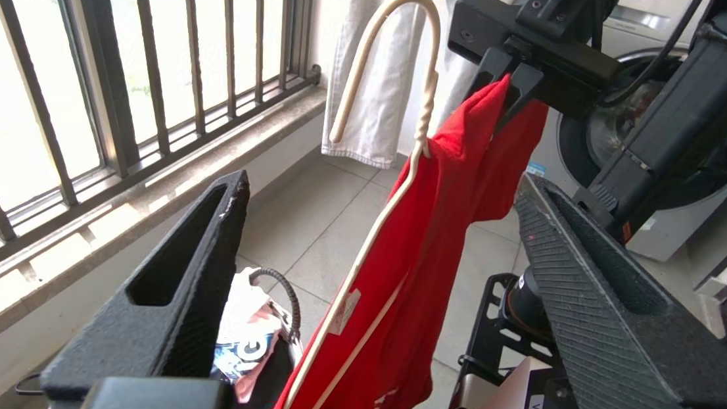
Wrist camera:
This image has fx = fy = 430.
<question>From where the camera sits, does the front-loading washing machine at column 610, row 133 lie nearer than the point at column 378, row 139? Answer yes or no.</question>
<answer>No.</answer>
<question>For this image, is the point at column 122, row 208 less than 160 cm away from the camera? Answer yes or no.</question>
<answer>Yes.</answer>
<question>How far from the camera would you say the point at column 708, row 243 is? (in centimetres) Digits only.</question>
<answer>153.8</answer>
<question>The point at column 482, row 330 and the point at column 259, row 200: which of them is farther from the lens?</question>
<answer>point at column 259, row 200</answer>
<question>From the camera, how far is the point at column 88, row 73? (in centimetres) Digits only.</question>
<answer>83.5</answer>
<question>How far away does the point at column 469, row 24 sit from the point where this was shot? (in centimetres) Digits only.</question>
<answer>28.9</answer>
